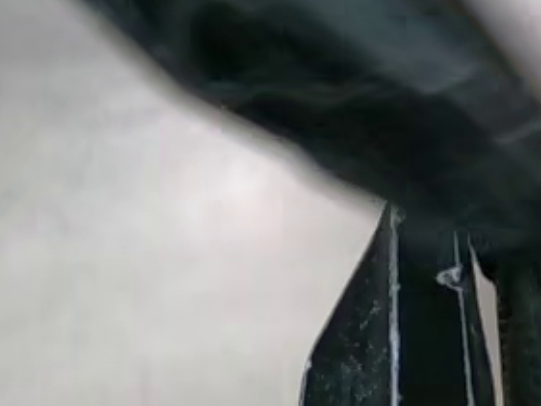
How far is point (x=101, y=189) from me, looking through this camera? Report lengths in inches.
7 in.

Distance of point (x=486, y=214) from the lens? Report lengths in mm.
69 mm.

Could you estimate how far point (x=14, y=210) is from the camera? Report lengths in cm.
18 cm.

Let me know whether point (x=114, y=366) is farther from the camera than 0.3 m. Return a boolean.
False

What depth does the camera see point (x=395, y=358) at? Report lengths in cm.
7 cm.

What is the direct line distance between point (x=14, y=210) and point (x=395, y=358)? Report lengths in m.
0.14 m.

